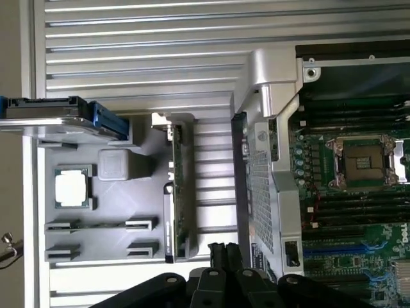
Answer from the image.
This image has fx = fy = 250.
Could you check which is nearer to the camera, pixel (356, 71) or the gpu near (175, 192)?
pixel (356, 71)
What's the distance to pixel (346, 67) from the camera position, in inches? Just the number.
8.3
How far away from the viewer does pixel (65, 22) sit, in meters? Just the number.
0.387
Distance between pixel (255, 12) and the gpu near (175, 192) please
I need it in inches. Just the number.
11.9
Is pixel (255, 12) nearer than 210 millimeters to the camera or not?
no
